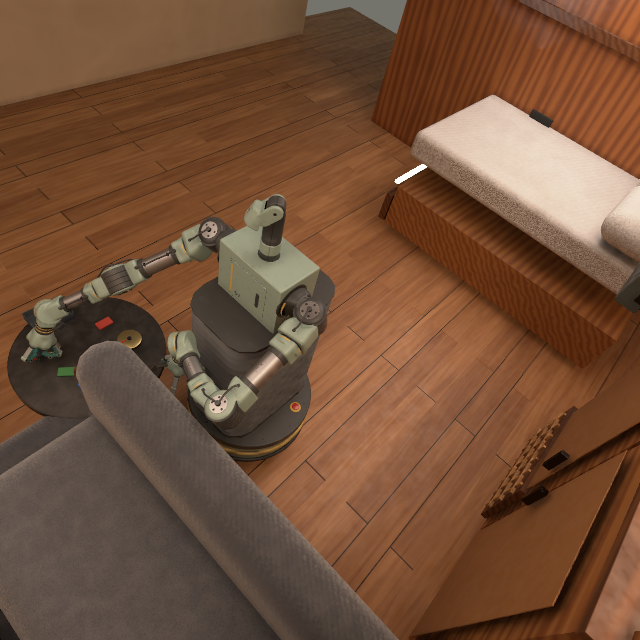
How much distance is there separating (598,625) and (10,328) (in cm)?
254.9

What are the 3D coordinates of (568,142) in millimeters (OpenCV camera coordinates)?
(1662, -1187, 3166)

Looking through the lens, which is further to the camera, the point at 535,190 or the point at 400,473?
the point at 535,190

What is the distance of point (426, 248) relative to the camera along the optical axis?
3.184m

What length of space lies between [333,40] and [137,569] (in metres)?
5.326

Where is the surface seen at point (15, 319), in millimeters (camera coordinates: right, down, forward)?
(-1516, -2, 2358)

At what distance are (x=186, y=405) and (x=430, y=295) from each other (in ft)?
5.421

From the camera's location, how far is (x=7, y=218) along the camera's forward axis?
273.3cm

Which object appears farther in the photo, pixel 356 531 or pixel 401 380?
pixel 401 380

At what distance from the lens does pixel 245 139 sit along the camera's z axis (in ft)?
12.022

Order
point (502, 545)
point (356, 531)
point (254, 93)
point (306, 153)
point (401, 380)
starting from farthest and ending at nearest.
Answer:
point (254, 93) > point (306, 153) > point (401, 380) > point (356, 531) > point (502, 545)

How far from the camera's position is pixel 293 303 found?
139.0cm

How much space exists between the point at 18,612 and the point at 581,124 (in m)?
3.719

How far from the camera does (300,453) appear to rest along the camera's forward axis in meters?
2.231

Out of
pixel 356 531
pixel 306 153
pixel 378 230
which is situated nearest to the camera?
pixel 356 531

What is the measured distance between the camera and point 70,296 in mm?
1604

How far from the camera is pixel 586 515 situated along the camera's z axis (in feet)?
3.920

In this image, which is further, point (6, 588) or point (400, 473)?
point (400, 473)

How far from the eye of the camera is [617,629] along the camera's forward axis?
822 mm

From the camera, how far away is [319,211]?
3.320m

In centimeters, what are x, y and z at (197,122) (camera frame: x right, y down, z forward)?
(-95.1, -153.3, 367.5)

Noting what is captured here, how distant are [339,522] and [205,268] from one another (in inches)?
62.60

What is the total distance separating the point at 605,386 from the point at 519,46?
7.416ft
